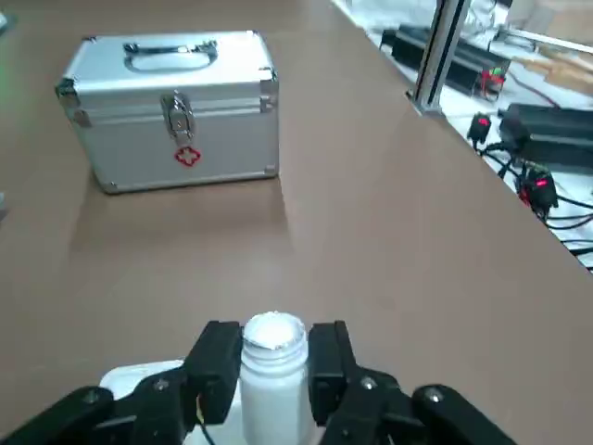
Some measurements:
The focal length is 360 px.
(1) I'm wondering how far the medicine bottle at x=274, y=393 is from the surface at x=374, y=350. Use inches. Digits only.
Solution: 9.8
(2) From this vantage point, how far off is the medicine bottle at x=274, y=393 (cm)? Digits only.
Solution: 12.9
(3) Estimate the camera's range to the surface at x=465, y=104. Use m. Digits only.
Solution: 0.747
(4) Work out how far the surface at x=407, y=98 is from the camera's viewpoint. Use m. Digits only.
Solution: 0.732
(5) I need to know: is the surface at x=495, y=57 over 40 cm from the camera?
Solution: yes
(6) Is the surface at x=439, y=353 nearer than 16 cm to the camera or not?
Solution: no
